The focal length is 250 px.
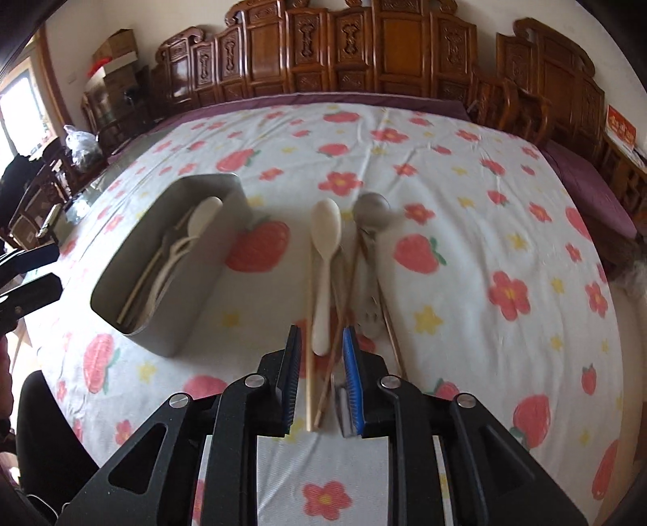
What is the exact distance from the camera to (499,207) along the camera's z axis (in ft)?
0.86

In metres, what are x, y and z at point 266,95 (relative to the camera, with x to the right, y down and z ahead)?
(-0.306, -0.973, 1.087)

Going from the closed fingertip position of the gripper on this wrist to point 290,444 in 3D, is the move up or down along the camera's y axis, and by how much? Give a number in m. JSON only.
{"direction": "down", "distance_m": 0.087}

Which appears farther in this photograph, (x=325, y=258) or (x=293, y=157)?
(x=293, y=157)

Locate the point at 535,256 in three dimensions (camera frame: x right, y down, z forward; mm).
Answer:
(253, -20, 213)

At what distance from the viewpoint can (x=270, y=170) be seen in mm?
350

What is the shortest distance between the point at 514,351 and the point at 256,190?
1.161 ft

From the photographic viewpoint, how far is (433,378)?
16.4 cm

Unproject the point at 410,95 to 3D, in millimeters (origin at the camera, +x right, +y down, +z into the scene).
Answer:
(407, -817, 878)

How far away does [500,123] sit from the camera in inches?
18.22

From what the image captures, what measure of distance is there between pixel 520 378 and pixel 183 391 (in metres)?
0.29

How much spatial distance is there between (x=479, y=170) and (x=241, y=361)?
413 mm

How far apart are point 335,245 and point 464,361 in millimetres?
156

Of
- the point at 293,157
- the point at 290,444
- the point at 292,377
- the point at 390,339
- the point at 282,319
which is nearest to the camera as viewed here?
the point at 292,377

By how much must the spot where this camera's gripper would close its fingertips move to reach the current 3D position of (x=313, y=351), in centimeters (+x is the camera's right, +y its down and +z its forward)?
(-0.8, 2.4, 5.6)

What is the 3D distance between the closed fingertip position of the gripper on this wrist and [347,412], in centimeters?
7.2

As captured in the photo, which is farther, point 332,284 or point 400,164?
point 400,164

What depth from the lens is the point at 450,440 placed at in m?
0.06

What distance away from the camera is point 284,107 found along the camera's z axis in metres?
0.55

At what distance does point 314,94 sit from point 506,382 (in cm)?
123.2

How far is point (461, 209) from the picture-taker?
0.868 feet

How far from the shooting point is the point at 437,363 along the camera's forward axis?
17.1cm

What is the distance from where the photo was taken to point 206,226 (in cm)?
20.9

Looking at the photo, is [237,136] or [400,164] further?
[237,136]

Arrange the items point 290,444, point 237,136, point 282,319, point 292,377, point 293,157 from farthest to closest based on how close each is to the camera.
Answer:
point 237,136
point 293,157
point 282,319
point 290,444
point 292,377

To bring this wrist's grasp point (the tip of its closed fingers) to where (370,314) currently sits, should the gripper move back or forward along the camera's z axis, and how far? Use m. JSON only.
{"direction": "forward", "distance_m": 0.071}

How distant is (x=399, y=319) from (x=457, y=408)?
13.6cm
